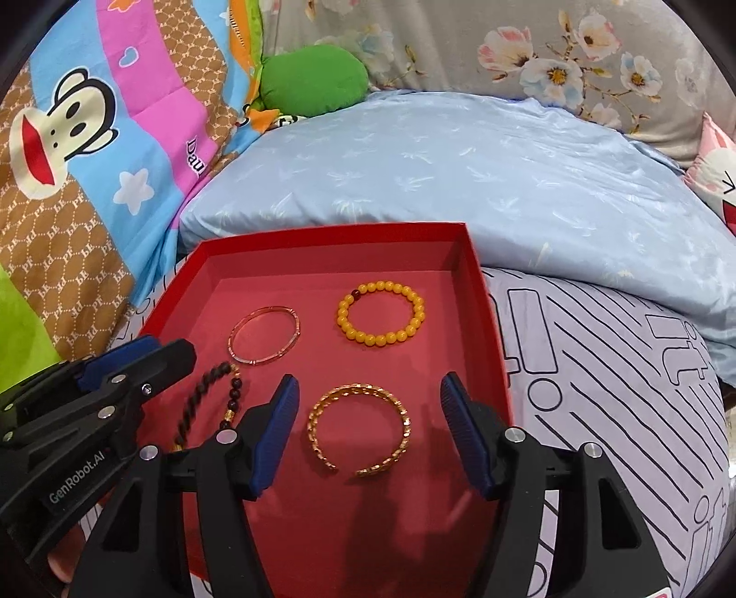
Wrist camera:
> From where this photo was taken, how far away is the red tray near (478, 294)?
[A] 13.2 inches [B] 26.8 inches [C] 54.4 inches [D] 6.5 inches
[D] 6.5 inches
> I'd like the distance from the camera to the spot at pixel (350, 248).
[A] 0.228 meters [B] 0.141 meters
[A] 0.228 meters
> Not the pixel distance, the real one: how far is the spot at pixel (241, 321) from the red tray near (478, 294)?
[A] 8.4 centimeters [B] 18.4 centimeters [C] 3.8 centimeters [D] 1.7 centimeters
[B] 18.4 centimeters
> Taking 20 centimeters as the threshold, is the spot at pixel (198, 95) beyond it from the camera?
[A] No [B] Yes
[B] Yes
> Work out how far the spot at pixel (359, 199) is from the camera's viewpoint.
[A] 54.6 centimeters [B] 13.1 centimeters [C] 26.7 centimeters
[C] 26.7 centimeters
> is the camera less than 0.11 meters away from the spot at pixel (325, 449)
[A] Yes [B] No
[B] No
